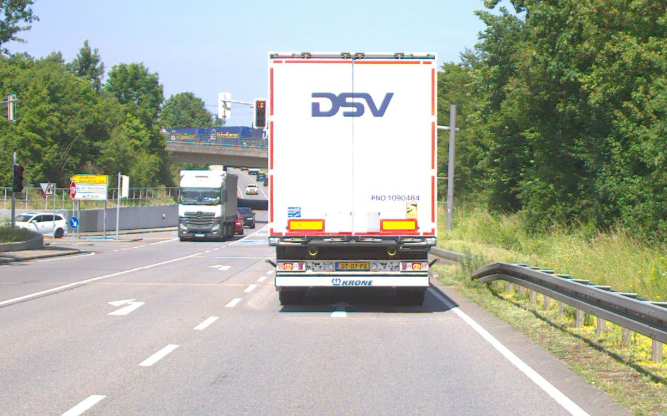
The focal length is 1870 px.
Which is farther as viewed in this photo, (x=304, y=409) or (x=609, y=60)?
(x=609, y=60)

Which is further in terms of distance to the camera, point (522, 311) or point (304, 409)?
point (522, 311)

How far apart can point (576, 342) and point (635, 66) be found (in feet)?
96.2

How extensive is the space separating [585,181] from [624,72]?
8.78 metres

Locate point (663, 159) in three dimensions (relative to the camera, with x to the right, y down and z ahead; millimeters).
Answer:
(7398, -1086, 41705)

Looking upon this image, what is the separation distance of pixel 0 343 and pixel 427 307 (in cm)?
1064

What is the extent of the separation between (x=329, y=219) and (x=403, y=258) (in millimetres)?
2255

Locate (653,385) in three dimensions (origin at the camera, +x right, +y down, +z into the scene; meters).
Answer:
(2.84, 1.56, 16.46)

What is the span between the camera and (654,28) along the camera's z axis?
45742 mm

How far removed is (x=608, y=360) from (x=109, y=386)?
5690 mm

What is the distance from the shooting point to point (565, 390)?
1626 centimetres

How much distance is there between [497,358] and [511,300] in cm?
1192

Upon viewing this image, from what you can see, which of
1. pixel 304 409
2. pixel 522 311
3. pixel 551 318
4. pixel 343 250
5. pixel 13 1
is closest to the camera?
pixel 304 409

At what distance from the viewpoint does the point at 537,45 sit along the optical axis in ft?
193

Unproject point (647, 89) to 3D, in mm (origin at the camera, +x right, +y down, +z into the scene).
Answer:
(8065, -3023, 47815)

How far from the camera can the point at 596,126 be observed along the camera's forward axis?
56327mm

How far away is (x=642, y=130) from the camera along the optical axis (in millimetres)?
46287

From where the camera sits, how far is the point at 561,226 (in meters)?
56.9

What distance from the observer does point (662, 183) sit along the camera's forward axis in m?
40.9

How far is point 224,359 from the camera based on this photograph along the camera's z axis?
19082 millimetres

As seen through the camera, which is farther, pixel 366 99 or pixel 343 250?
pixel 343 250

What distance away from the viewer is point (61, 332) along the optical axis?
74.9ft

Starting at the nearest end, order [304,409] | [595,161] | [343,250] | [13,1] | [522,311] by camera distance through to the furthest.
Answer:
[304,409] < [522,311] < [343,250] < [595,161] < [13,1]
